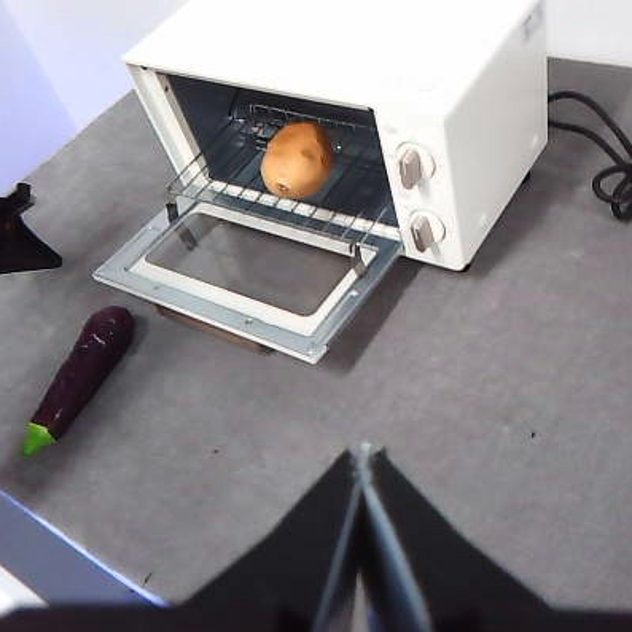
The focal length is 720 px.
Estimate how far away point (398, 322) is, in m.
0.699
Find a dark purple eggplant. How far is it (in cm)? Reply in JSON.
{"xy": [80, 376], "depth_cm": 68.9}
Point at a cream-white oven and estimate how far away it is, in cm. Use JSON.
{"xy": [371, 46], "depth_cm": 63.0}
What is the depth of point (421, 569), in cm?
8.7
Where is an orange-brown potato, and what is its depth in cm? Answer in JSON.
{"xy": [296, 158], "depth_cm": 66.7}
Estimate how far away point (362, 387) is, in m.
0.659
